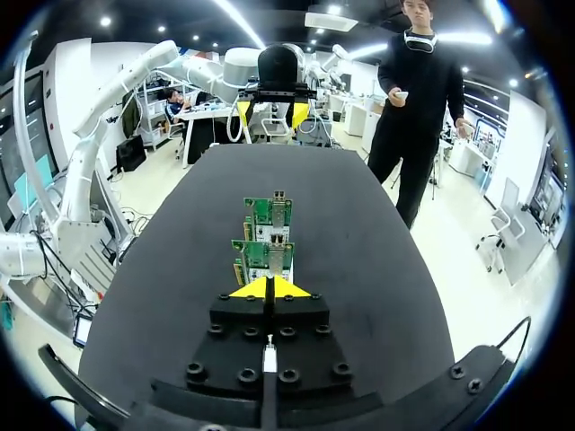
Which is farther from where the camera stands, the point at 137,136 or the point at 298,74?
the point at 137,136

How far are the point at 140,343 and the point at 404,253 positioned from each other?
1.781 ft

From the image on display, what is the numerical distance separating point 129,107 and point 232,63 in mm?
3546

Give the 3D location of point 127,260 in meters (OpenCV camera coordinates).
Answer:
(-0.338, 0.116, 0.320)

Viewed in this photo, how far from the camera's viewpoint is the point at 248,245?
0.629 feet

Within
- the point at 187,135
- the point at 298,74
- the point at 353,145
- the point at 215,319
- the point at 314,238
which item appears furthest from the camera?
the point at 353,145

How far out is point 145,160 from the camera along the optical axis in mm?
2769

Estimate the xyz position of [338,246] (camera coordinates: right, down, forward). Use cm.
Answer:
(12.6, 7.6, 37.2)

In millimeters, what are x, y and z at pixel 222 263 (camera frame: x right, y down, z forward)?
(-102, 102, 339)

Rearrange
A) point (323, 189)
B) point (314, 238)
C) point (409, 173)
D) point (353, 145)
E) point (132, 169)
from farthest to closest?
point (353, 145) → point (132, 169) → point (409, 173) → point (323, 189) → point (314, 238)

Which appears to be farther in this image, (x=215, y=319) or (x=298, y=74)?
(x=298, y=74)

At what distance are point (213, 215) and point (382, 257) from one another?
0.40 m

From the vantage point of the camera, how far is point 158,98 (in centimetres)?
301.3

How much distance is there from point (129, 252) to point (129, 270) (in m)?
0.06

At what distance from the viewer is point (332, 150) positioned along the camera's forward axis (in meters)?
0.79

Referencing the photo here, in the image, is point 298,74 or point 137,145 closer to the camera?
point 298,74

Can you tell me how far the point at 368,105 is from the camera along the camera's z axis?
2.62m

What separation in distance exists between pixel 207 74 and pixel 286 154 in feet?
1.41

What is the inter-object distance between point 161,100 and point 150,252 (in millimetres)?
4218

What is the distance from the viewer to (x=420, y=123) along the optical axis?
2.320 ft

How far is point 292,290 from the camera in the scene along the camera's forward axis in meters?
0.09

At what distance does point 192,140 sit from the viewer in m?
2.34

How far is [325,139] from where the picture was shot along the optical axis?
2.50 metres
